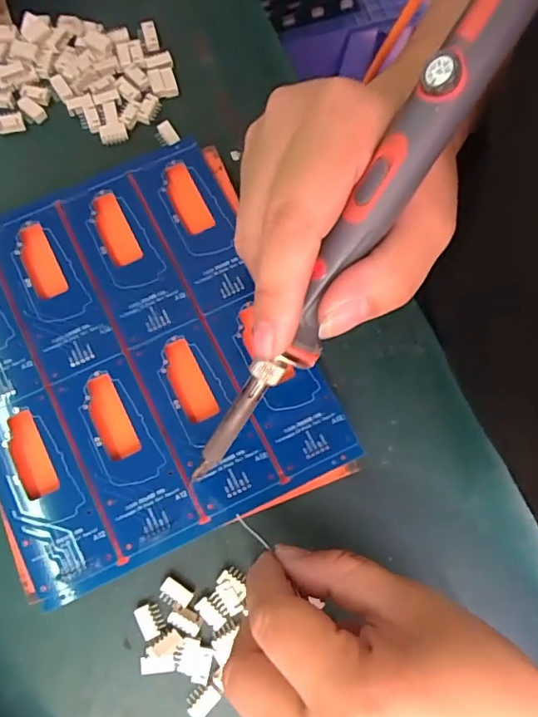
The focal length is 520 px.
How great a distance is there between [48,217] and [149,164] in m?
0.06

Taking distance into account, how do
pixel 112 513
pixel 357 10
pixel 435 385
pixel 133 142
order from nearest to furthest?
1. pixel 112 513
2. pixel 435 385
3. pixel 133 142
4. pixel 357 10

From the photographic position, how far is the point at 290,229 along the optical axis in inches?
6.27

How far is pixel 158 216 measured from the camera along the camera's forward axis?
0.887ft

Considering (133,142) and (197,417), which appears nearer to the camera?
(197,417)

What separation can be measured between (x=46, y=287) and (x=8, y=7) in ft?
0.64

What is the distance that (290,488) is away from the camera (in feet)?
0.77

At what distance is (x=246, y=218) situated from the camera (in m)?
0.18

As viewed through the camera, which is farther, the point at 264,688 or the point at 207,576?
the point at 207,576

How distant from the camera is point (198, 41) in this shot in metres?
0.34

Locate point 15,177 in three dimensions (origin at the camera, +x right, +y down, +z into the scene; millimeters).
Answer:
(-146, -103, 299)

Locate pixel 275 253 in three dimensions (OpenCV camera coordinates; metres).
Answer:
(0.002, -0.031, 0.161)

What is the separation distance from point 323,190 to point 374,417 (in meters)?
0.14

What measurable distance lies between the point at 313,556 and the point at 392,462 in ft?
0.28

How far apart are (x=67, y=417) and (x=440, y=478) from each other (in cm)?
18.7

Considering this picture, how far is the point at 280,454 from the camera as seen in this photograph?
0.24 m

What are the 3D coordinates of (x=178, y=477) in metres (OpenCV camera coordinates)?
(-0.042, 0.055, 0.232)

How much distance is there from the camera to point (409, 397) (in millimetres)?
278

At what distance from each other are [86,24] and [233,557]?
31.6 cm

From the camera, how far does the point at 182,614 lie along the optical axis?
0.23 m

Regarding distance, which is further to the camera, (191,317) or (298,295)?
(191,317)

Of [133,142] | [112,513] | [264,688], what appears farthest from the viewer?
[133,142]

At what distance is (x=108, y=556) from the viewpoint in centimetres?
21.9
